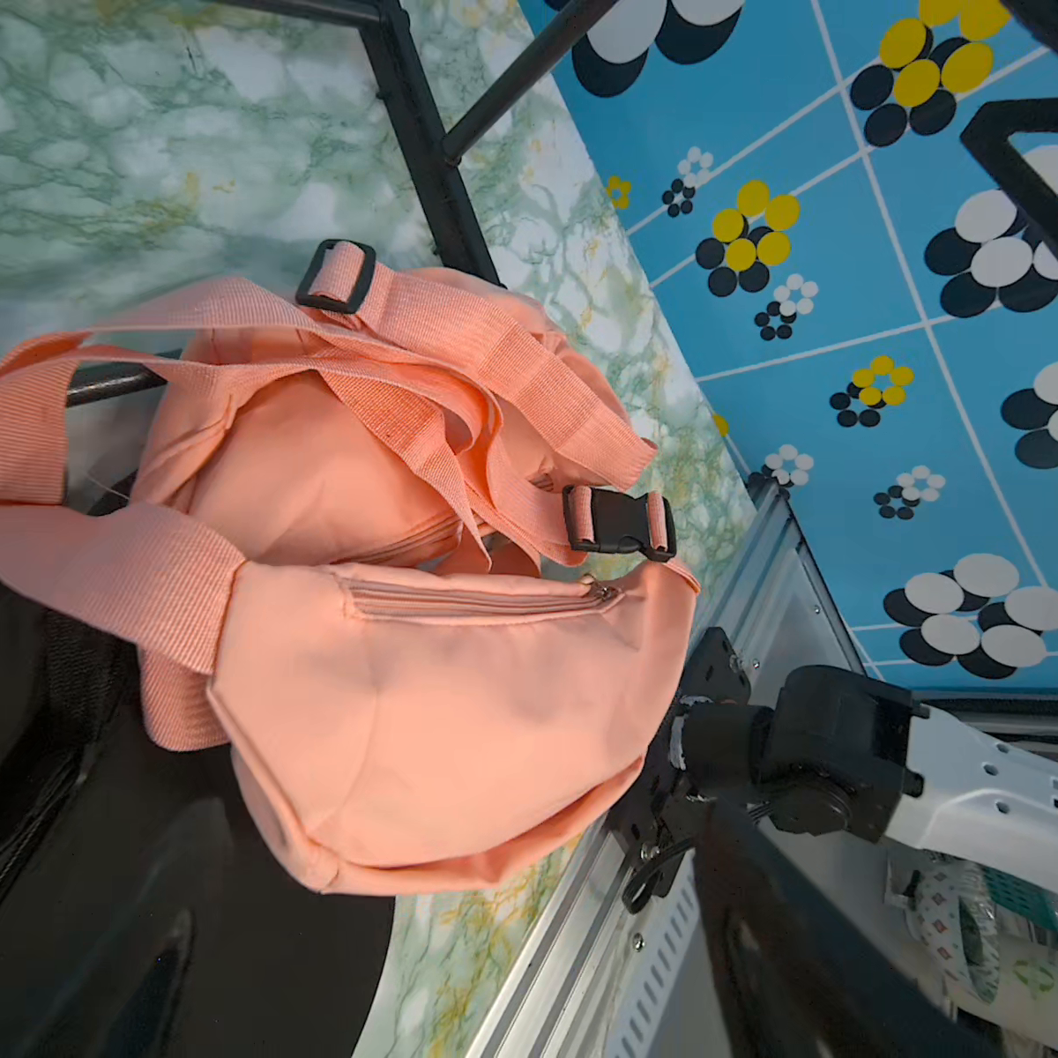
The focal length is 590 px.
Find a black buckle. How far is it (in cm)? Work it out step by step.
Pixel: (620, 523)
Opposite edges: (564, 516), (675, 530)
Apparent size = sqrt((675 - 564)^2 + (530 - 516)^2) = 112 px
Real size ≈ 6.2 cm
Depth = focal length * real size / apparent size = 590 * 6.2 / 112 = 32.7 cm
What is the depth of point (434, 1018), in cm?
30.5
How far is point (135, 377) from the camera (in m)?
0.273
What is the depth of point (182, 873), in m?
0.078
